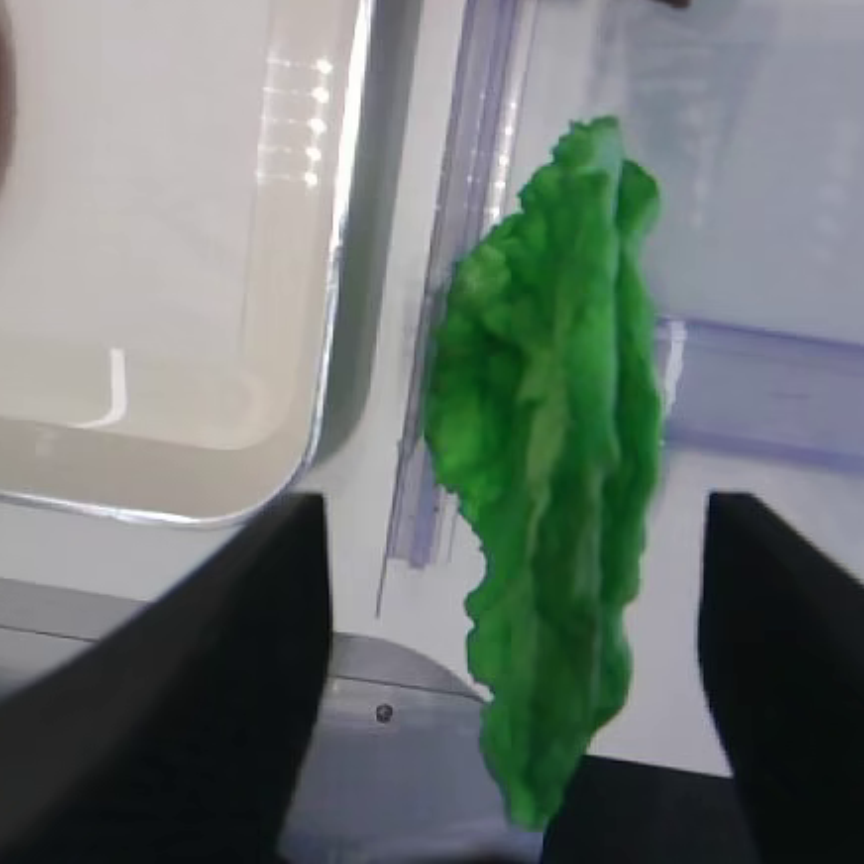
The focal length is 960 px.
Q: teleop check: sideways distance from claw to the white tray located at (x=108, y=347) (meters)? Tell me briefly.
A: Looks like 0.10 meters left.
Q: Distance from the jaw tips to the white tray located at (x=108, y=347) along the approach axis (meters)? Tell me briefly.
A: 0.13 meters or so.
